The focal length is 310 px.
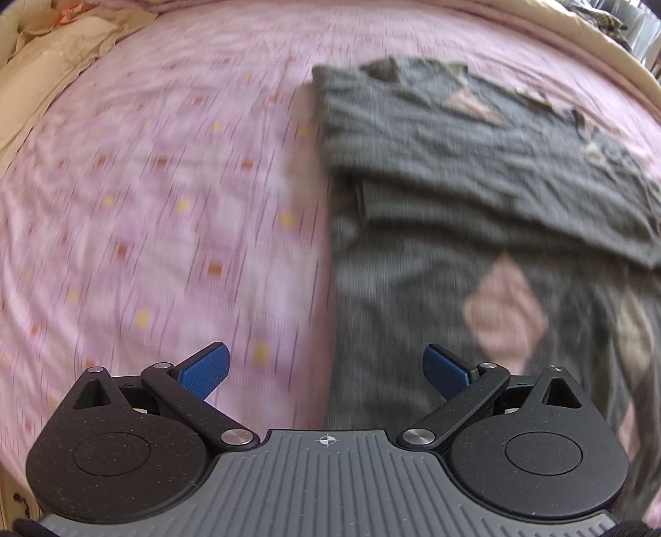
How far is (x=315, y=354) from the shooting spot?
0.528 feet

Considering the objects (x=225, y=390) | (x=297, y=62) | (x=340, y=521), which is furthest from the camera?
(x=297, y=62)

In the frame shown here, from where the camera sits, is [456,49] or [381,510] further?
[456,49]

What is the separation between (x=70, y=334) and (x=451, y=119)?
351 mm

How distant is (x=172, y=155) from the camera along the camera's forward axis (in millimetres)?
218

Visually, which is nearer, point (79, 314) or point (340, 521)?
point (340, 521)

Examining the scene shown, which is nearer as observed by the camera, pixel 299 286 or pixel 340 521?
pixel 340 521

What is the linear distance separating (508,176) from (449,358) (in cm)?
17.5

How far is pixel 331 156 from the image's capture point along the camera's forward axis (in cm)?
20.1

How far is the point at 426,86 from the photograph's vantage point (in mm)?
253

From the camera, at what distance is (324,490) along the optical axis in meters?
0.047

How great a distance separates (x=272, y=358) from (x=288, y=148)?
151mm

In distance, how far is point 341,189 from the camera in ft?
0.645

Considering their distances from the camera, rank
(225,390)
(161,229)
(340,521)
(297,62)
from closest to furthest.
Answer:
(340,521), (225,390), (161,229), (297,62)

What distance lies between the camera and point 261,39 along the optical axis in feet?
1.001

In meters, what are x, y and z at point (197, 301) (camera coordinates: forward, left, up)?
(0.172, 0.077, -0.015)

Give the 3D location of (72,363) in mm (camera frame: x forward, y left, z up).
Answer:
(153, 178, -61)

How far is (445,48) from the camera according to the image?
30.3 centimetres

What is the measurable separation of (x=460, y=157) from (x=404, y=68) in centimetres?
13.8

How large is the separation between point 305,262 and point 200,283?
65mm

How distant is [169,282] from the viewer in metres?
0.176

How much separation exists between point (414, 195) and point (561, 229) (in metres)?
0.126

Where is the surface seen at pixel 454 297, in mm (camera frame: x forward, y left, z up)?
(166, -72, -12)
